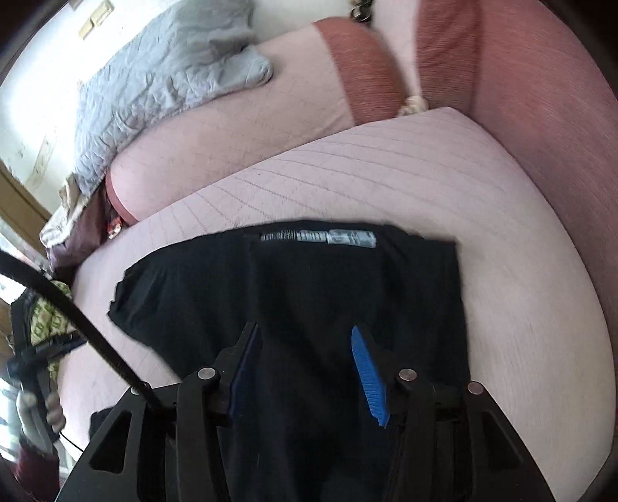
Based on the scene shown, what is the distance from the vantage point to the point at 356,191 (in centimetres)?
24.6

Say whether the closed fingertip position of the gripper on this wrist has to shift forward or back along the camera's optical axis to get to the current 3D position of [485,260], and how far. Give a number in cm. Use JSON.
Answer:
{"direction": "forward", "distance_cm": 2.2}

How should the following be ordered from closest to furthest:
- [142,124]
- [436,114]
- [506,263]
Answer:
[506,263] → [436,114] → [142,124]

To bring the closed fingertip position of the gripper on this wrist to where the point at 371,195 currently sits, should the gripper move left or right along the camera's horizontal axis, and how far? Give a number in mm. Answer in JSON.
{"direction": "right", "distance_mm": 66}

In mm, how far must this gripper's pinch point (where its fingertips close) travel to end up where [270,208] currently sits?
194

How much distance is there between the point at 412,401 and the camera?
0.061 m

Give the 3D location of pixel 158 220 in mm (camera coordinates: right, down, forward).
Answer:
(-310, -96, 426)

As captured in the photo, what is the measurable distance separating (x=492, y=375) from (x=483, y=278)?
74mm

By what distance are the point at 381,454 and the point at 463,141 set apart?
359mm

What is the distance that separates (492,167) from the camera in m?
0.200

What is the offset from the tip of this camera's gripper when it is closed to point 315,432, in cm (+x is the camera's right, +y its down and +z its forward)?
(0.5, 7.7, 0.4)

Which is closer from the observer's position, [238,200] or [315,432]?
[315,432]

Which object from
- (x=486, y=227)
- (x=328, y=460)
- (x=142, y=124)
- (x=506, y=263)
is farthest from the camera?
(x=142, y=124)

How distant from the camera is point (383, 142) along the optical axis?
0.288 meters

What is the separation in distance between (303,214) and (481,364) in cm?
21.9

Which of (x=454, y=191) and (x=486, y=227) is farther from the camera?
(x=454, y=191)

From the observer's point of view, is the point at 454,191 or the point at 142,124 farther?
the point at 142,124

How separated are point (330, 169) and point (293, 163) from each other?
70 millimetres

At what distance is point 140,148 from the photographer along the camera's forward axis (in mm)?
425

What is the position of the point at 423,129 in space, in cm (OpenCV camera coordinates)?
(17.3, -20.2, 28.0)

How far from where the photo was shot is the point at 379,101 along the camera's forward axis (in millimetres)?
351

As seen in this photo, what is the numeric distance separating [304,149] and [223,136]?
18.9 cm

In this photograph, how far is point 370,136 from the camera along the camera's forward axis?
309 millimetres

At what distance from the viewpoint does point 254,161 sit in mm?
448

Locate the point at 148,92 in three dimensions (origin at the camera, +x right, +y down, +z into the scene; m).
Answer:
(-0.326, -0.360, 0.308)

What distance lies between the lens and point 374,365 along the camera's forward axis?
0.082 meters

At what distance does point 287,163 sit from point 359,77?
225 millimetres
